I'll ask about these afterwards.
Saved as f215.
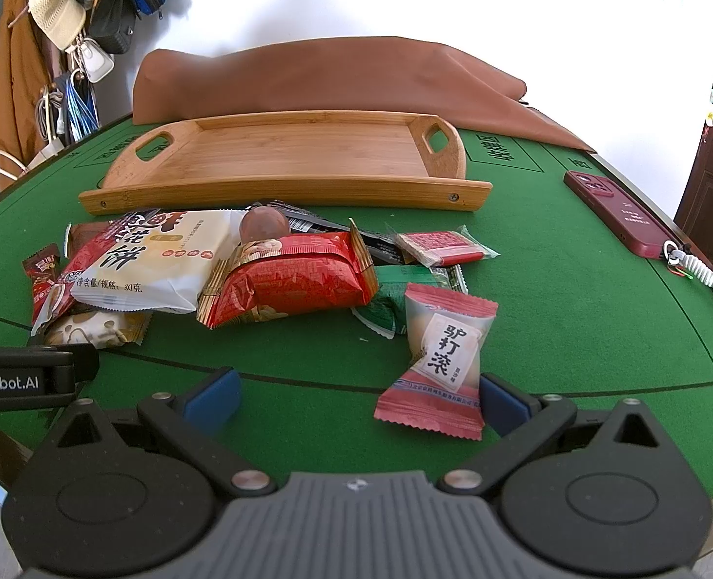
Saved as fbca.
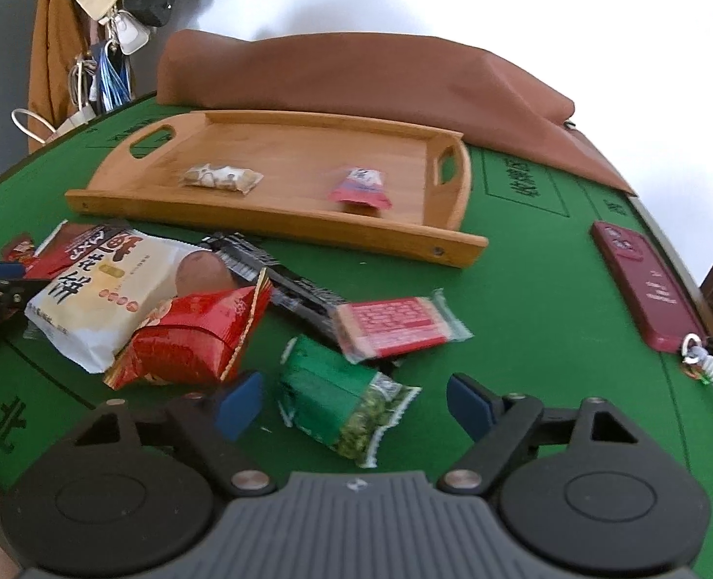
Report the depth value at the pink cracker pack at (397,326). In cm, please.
About 18.8 cm
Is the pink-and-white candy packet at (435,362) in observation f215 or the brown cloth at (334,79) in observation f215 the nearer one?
The pink-and-white candy packet
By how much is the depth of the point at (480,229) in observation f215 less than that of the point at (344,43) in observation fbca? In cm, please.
22.8 cm
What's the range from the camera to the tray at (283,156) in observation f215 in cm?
About 36.5 cm
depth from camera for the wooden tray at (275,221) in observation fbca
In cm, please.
About 25.1 cm
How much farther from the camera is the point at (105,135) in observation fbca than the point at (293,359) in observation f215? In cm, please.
30.3 cm
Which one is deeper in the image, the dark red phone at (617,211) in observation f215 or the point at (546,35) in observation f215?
The point at (546,35) in observation f215
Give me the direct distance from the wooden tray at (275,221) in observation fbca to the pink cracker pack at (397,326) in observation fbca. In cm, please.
About 12.0 cm
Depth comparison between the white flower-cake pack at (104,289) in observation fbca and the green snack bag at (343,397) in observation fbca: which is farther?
The white flower-cake pack
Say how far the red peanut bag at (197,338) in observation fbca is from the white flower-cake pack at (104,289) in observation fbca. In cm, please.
About 8.8 cm
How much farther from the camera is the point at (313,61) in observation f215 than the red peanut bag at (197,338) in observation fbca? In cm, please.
39.7 cm
